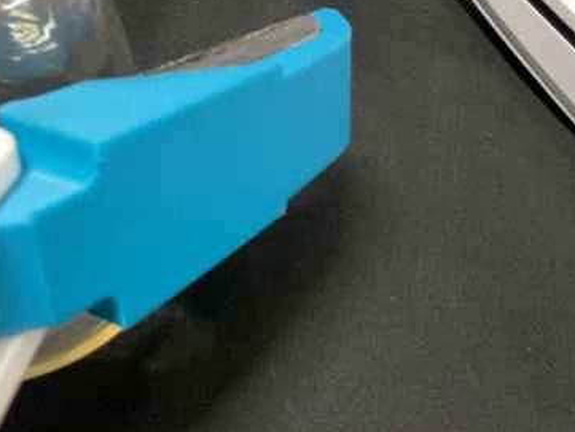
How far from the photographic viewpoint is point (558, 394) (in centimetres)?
18.5

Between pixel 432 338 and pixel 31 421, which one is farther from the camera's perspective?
pixel 432 338

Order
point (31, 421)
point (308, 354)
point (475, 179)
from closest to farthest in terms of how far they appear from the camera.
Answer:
point (31, 421)
point (308, 354)
point (475, 179)

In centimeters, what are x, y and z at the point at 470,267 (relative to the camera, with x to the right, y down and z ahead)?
(5.5, 1.5, 20.5)

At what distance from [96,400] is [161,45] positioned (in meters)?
0.12

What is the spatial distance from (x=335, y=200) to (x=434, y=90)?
7.4 centimetres

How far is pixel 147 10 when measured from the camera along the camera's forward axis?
0.24m

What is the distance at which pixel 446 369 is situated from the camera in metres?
0.18

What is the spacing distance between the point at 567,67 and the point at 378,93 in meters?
0.07

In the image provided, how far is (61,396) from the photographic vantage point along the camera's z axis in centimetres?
15.7

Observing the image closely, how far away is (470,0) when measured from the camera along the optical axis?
0.979 ft

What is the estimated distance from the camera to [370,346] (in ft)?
0.59

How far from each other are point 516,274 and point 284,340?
77 millimetres

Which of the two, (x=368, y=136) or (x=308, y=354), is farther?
(x=368, y=136)

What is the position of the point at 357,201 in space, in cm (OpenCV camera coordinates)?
(2.1, -0.4, 21.1)

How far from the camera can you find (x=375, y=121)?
9.28 inches

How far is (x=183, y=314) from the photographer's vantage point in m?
0.17

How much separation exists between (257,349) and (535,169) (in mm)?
125

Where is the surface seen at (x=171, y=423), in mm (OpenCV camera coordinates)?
(-25, 45, 159)

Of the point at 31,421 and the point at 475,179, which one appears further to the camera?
the point at 475,179

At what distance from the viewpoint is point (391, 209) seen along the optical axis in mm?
212

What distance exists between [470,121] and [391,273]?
8.1 centimetres

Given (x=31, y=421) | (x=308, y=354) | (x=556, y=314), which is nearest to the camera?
(x=31, y=421)
